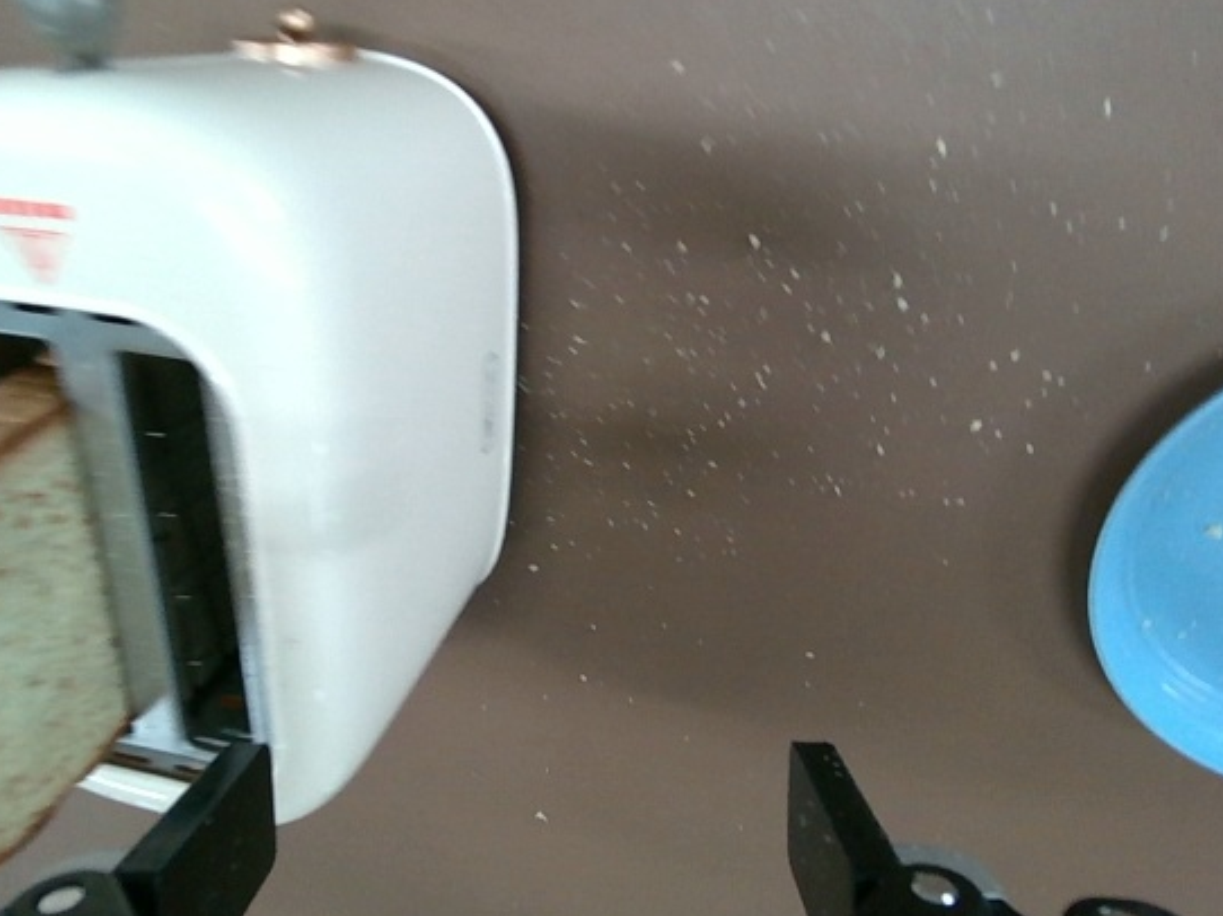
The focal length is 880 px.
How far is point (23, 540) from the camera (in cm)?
21.4
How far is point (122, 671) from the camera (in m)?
0.26
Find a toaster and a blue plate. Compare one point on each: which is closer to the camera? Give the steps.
Toaster: at (253, 242), depth ≈ 19.0 cm
Blue plate: at (1197, 585), depth ≈ 33.4 cm
Comparison: 19.0 < 33.4
Answer: toaster
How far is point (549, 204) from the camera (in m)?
0.33
